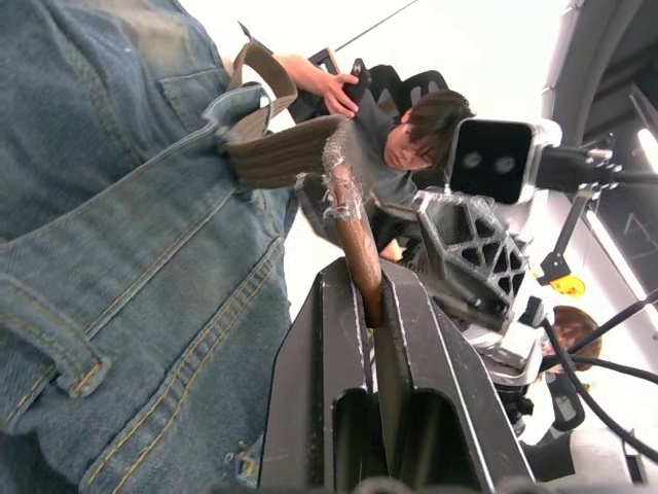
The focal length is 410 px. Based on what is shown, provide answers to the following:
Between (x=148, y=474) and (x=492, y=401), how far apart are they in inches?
5.55

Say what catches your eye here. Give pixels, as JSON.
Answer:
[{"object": "person", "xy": [411, 134]}]

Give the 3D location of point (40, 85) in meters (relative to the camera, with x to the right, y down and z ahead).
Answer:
(-0.126, -0.069, 0.176)

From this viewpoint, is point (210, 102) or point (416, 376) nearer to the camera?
point (416, 376)

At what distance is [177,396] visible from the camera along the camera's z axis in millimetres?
177

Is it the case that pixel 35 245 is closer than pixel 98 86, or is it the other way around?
pixel 35 245

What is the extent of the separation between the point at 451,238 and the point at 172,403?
0.14 m

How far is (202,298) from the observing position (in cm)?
21.5

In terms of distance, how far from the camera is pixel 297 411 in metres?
0.06

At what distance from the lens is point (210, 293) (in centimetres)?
22.2

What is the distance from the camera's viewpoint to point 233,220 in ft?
0.85

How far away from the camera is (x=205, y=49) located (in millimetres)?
370

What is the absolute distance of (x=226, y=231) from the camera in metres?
0.25

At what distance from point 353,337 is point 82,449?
118 mm

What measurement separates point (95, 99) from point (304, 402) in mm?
204

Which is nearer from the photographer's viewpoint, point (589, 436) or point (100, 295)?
point (100, 295)

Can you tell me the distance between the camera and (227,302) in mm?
234

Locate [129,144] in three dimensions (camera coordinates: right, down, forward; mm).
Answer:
(-104, -52, 210)
